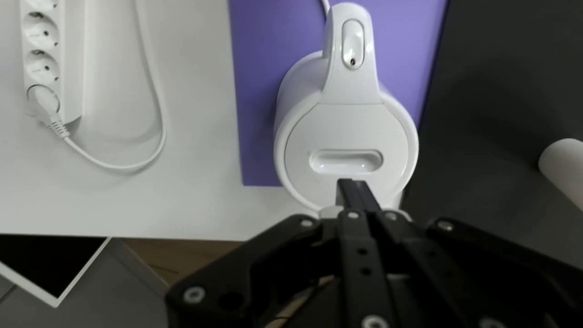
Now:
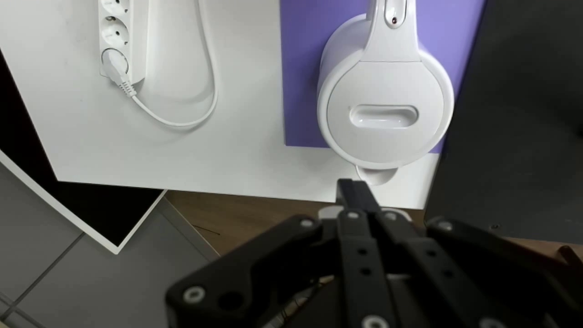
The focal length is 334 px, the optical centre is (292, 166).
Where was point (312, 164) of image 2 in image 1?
[272, 204]
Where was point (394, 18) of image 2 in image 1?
[353, 59]
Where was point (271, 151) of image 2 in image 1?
[228, 192]
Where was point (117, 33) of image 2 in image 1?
[47, 67]
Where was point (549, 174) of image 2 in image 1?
[509, 207]
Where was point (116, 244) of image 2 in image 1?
[56, 295]
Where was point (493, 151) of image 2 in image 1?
[455, 186]
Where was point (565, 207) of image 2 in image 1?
[526, 239]
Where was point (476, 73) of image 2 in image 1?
[434, 109]
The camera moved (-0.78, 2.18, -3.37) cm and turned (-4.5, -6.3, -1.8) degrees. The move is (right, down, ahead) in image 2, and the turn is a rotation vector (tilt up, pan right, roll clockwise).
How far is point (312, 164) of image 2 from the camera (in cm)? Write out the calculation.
Same point in image 1: (272, 204)
Lens distortion: small
Without the rotation = (272, 204) rotated by (4.5, 6.3, 1.8) degrees = (308, 178)
Disparity in y = 178 - 164 = 14 px
Pixels from centre = 178 - 166 = 12 px
Depth = (focal length · move down - pixels from centre · move ahead) / disparity = (334 · 2.18 - 12 · (-3.37)) / 14 = (728.12 - (-40.44)) / 14 = 768.56 / 14 = 54.9 cm
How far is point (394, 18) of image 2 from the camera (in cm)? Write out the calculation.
Same point in image 1: (353, 59)
Lens distortion: small
Without the rotation = (353, 59) rotated by (4.5, 6.3, 1.8) degrees = (398, 28)
Disparity in y = 28 - 18 = 10 px
Pixels from centre = 28 - 166 = -138 px
Depth = (focal length · move down - pixels from centre · move ahead) / disparity = (334 · 2.18 - (-138) · (-3.37)) / 10 = (728.12 - 465.06) / 10 = 263.06 / 10 = 26.3 cm
